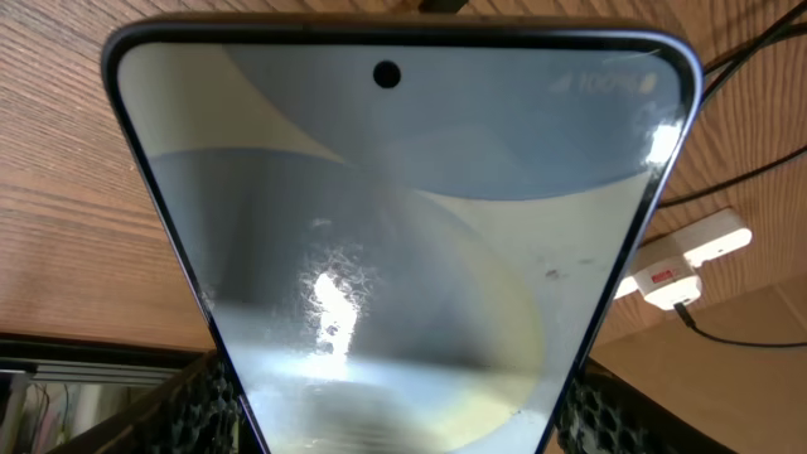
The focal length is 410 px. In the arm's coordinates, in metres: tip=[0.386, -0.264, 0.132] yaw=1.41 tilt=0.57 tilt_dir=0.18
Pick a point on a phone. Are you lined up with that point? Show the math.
Phone: at (405, 165)
Where the gripper would land: (400, 372)
Error right in the picture ≈ 0.005 m
Error up in the picture ≈ 0.052 m
Picture right, in the arm's axes = (cos(yaw), sin(yaw)) = (cos(1.41), sin(1.41)) = (0.160, 0.987)
Picture up, in the arm's axes = (-sin(yaw), cos(yaw)) = (-0.987, 0.160)
Move = error right * picture right + error up * picture up = 0.005 * (0.160, 0.987) + 0.052 * (-0.987, 0.160) = (-0.051, 0.013) m
Goal = tip + move = (0.386, -0.264) + (-0.051, 0.013) = (0.335, -0.251) m
Length of the move = sqrt((-0.051)^2 + 0.013^2) = 0.053 m
Lined up (within 0.02 m)? 0.053 >= 0.02, so no
